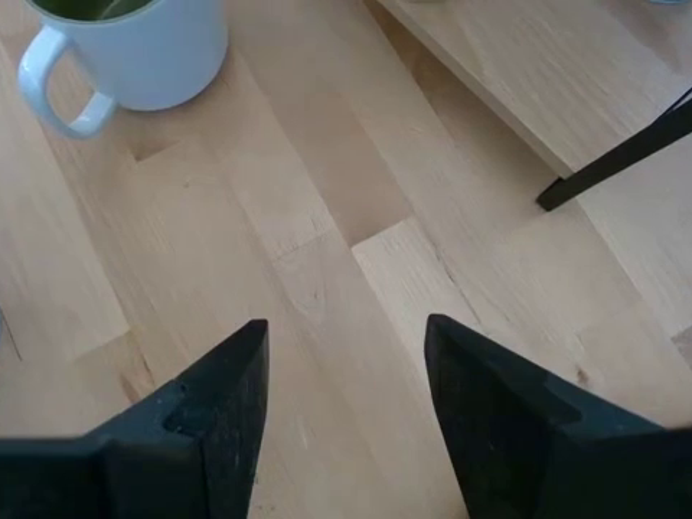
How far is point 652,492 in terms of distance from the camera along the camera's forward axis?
0.154ft

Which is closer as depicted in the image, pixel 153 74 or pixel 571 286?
pixel 153 74

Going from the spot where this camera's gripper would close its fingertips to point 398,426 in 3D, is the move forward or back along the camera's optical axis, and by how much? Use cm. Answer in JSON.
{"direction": "forward", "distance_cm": 16.4}

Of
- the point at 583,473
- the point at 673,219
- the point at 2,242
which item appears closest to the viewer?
the point at 583,473

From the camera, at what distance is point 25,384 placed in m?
0.264

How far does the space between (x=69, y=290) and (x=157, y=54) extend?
15.2 cm

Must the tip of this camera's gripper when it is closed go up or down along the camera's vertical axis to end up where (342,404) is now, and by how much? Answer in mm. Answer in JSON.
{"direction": "down", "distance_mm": 66}

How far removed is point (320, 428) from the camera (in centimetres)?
27.1

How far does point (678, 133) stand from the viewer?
19.6cm

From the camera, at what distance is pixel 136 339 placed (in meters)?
0.273

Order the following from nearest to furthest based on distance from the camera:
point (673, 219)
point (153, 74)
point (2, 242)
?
1. point (153, 74)
2. point (2, 242)
3. point (673, 219)

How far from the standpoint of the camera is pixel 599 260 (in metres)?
0.301

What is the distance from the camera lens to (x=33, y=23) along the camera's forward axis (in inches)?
12.18

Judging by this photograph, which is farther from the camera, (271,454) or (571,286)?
(571,286)

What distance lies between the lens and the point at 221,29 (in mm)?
285

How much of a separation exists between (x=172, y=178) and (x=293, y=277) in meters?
0.102

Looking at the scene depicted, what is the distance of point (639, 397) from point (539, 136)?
0.532 ft

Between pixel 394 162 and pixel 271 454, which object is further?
pixel 394 162

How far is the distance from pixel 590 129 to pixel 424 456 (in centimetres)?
20.4

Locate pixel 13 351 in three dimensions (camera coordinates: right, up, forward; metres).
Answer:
(-0.203, -0.056, 0.267)

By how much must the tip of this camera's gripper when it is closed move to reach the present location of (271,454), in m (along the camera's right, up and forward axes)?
(-0.044, -0.094, 0.156)

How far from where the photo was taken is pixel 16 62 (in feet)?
0.993

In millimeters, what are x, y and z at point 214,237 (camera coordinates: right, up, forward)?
(-83, 14, 288)

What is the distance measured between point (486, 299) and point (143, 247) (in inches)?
8.43

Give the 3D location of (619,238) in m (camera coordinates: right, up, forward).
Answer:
(0.168, 0.013, 0.304)

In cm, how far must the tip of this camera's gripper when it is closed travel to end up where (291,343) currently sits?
17.5

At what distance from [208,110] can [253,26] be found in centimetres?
6.9
